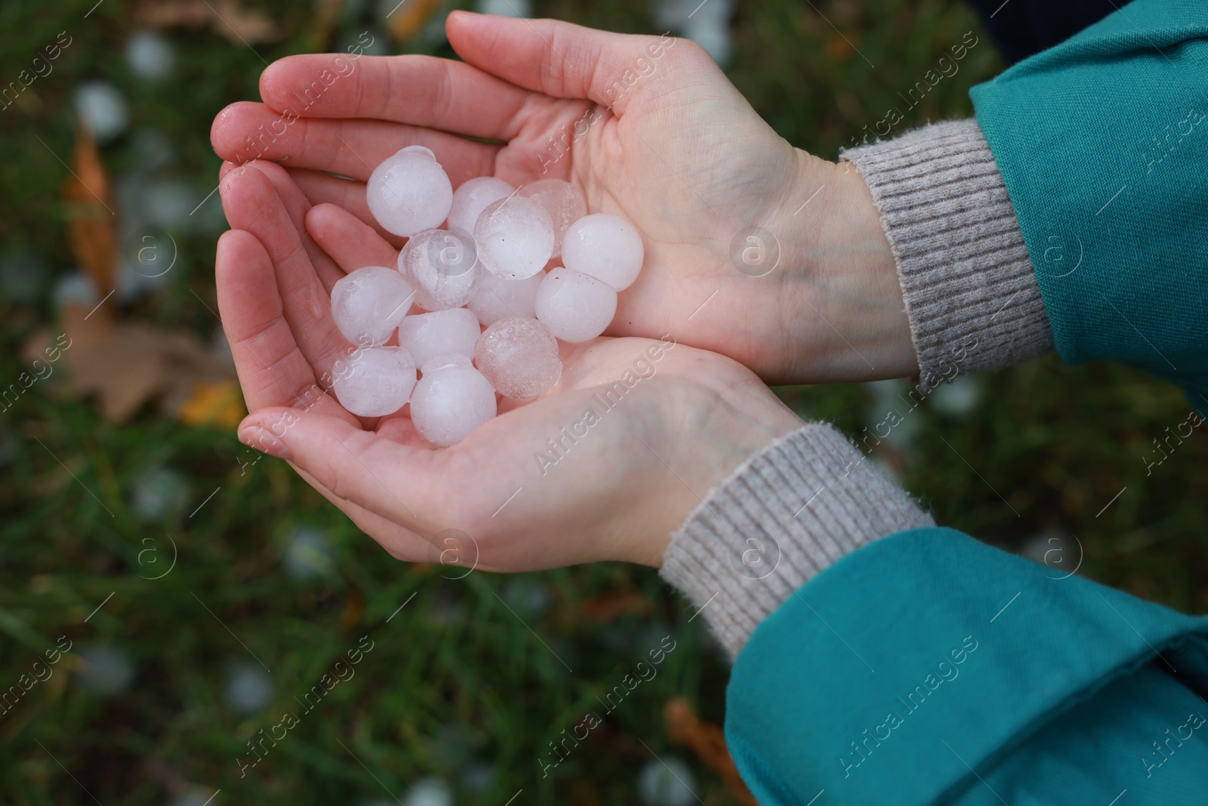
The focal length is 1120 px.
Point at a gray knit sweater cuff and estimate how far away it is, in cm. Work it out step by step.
Pixel: (782, 527)
Edge pixels: (685, 592), (873, 467)
Apparent size = sqrt((873 - 685)**2 + (592 - 467)**2) = 226 px
True size ~ 5.4 cm
Depth = focal length * true size / apparent size = 1120 * 5.4 / 226 = 26.8 cm
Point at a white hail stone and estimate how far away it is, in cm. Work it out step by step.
Pixel: (370, 304)
Edge pixels: (340, 331), (402, 276)
Apparent size = sqrt((402 - 340)**2 + (331 - 276)**2) = 83 px
True size ~ 2.3 cm
Depth = focal length * true size / apparent size = 1120 * 2.3 / 83 = 31.0 cm
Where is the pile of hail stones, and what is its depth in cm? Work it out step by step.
Pixel: (474, 292)
Edge pixels: (336, 389), (614, 215)
Apparent size = sqrt((614 - 336)**2 + (389 - 215)**2) = 328 px
True size ~ 9.3 cm
Depth = focal length * true size / apparent size = 1120 * 9.3 / 328 = 31.8 cm
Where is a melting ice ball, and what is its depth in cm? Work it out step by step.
Pixel: (410, 193)
Edge pixels: (389, 231), (430, 150)
Apparent size = sqrt((430 - 389)**2 + (231 - 150)**2) = 91 px
True size ~ 2.6 cm
Depth = focal length * true size / apparent size = 1120 * 2.6 / 91 = 32.0 cm
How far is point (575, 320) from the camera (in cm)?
31.0
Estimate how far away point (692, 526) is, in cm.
27.2
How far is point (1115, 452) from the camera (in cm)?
39.2
